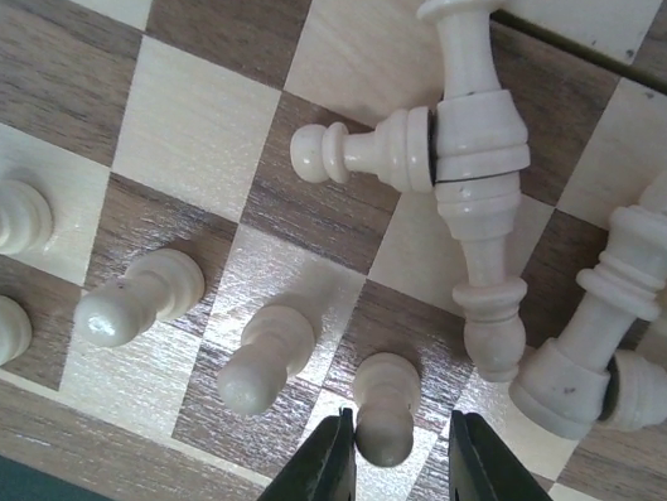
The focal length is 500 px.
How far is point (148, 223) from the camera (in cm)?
11.0
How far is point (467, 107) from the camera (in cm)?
8.5
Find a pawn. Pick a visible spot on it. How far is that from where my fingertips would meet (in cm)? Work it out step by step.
Where the fingertips would meet: pixel (401, 439), depth ≈ 9.6 cm
Pawn: pixel (160, 285), depth ≈ 10.0 cm
Ahead = object depth - fingertip depth = 10.0 - 9.6 = 0.4 cm
Right of the fingertips ≈ -4.9 cm
Down from the fingertips ≈ -3.0 cm
Distance = sqrt(ahead^2 + right^2 + down^2) = sqrt(0.4^2 + (-4.9)^2 + (-3.0)^2) = 5.8 cm
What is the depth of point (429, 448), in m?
0.120
